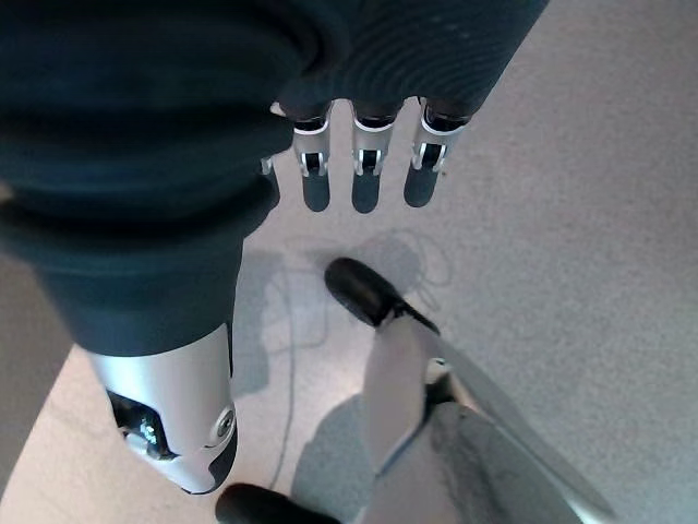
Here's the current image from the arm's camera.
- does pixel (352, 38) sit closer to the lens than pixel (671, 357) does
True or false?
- true
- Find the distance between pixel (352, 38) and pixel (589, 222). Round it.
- About 0.55 meters apart.
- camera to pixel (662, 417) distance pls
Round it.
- 0.46 meters.
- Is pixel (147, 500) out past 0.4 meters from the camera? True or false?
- true
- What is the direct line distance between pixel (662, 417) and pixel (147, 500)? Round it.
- I'd say 0.78 meters.
